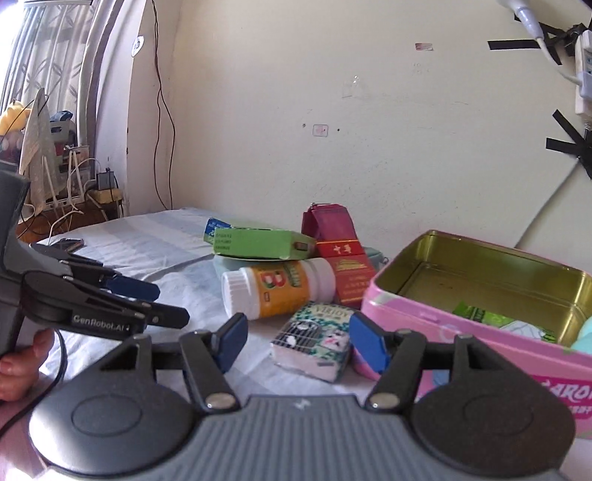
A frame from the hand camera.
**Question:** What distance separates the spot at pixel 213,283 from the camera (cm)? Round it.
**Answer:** 33 cm

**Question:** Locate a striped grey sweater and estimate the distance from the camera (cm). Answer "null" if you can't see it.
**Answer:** null

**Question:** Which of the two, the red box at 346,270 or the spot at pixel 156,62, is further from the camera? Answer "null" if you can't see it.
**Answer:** The spot at pixel 156,62

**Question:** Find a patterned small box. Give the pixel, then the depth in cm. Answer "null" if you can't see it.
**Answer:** 314,340, 20 cm

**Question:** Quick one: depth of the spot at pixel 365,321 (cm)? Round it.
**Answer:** 12 cm

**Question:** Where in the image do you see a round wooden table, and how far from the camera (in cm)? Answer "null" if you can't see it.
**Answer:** null

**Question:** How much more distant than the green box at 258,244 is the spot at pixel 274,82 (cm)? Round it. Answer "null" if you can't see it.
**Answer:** 29 cm

